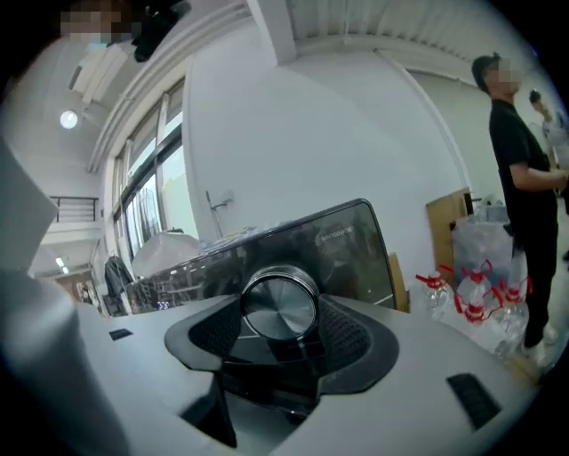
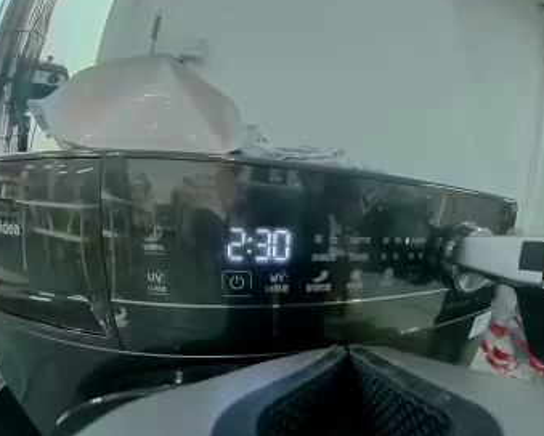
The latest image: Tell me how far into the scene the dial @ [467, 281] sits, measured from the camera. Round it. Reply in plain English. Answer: The dial @ [467, 281] has a depth from the camera of 16 cm.
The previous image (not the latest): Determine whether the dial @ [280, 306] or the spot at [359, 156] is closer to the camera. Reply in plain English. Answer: For the dial @ [280, 306] versus the spot at [359, 156], closer to the camera is the dial @ [280, 306].
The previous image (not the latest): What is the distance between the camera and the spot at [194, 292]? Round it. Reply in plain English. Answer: The spot at [194, 292] has a depth from the camera of 13 cm.
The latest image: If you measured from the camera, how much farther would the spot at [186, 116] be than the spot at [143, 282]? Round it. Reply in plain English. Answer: The depth of the spot at [186, 116] minus the depth of the spot at [143, 282] comes out to 8 cm.
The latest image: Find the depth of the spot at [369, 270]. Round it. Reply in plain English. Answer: The spot at [369, 270] has a depth from the camera of 16 cm.
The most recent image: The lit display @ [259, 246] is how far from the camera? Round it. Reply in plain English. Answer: The lit display @ [259, 246] is at a depth of 15 cm.
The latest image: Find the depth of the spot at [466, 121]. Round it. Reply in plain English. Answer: Measured from the camera, the spot at [466, 121] is 91 cm away.
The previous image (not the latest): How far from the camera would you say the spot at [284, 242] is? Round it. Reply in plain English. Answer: The camera depth at the spot at [284, 242] is 11 cm.
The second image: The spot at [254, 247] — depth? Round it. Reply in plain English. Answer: The spot at [254, 247] appears at a camera distance of 15 cm.
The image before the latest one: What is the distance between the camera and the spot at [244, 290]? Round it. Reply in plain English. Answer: The distance between the lens and the spot at [244, 290] is 10 cm.
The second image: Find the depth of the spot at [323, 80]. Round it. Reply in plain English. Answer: The spot at [323, 80] appears at a camera distance of 83 cm.
